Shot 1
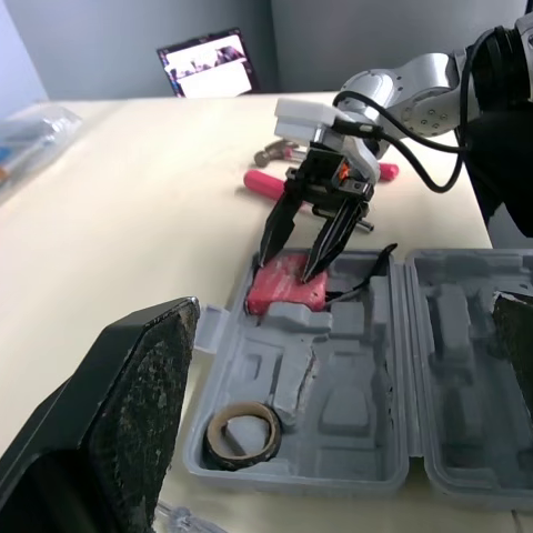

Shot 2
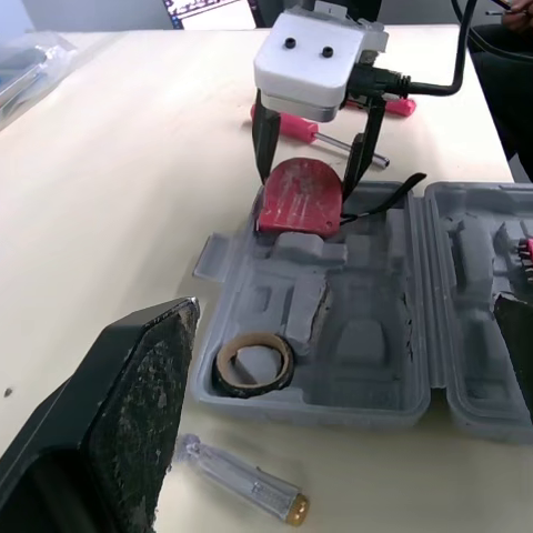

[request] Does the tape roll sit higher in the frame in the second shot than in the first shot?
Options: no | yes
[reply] yes
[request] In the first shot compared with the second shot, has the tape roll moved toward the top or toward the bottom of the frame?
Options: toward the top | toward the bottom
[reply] toward the bottom
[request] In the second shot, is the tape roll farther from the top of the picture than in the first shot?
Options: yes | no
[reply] no
